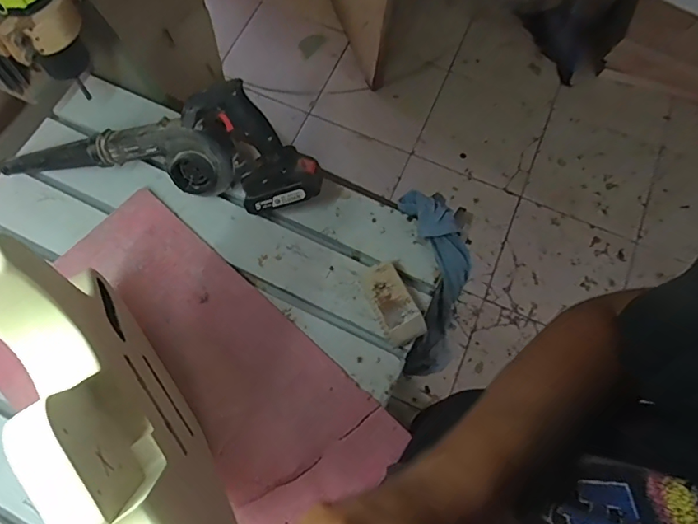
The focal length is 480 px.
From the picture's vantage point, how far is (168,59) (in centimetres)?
128.4

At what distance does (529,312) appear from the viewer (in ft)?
5.016

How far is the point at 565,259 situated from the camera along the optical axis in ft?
5.223

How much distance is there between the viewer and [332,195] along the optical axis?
29.42 inches

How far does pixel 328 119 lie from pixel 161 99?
932mm

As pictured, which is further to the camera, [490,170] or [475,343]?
[490,170]

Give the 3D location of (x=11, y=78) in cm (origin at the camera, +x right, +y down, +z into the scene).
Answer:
(-46.2, -25.1, 61.6)

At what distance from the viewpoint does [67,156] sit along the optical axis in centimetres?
70.0

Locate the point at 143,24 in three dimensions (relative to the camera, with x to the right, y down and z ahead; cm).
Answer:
(-51.5, -59.6, 116.1)

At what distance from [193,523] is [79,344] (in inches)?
13.43

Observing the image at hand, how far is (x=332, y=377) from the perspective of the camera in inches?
25.80

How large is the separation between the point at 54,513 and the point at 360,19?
1732 millimetres

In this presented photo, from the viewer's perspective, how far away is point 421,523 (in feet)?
0.820

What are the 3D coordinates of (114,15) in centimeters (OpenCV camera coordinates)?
(-55.3, -58.0, 108.2)

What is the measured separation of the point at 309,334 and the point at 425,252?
214mm

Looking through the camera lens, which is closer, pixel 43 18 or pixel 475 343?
pixel 43 18

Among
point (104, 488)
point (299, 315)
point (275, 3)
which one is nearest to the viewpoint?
point (104, 488)

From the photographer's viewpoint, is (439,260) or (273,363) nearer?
(273,363)

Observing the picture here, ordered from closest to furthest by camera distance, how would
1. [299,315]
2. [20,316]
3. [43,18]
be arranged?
1. [20,316]
2. [43,18]
3. [299,315]

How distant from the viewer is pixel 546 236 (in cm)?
160.9

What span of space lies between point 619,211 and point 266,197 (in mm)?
1409

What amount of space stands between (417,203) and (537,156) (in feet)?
3.666

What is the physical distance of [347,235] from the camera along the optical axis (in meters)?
0.734
